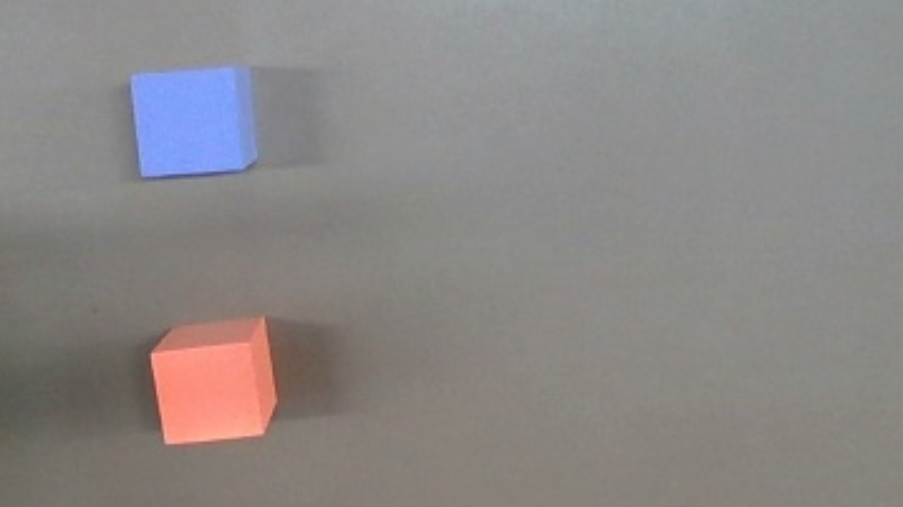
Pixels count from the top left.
After flipping this image so left swaps with right, is the blue block at (195, 114) on the right or left?
=> right
If the camera swivels sideways, in which direction, right or left, is the orange block at (210, 367) lost before it is ever centred?
=> right
